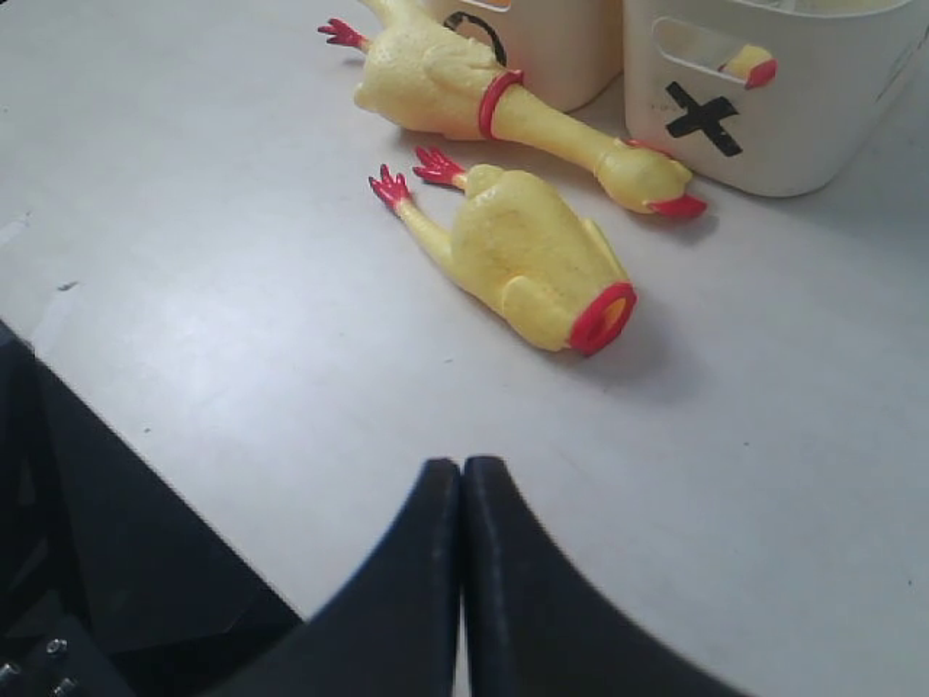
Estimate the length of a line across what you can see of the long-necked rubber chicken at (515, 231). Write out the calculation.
Actual size ≈ 8.2 cm
Endpoints: (466, 289), (553, 189)
Size in the image = √((553 − 466)² + (289 − 189)²) = 133 px
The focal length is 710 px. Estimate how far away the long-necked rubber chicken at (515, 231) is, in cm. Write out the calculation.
Distance = focal length × actual size / size in the image = 710 × 8.2 / 133 = 43.8 cm
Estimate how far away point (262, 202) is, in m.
0.558
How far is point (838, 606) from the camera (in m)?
0.338
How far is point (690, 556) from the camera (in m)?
0.359
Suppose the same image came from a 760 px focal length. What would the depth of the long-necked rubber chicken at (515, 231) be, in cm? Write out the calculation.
Distance = focal length × actual size / size in the image = 760 × 8.2 / 133 = 46.9 cm
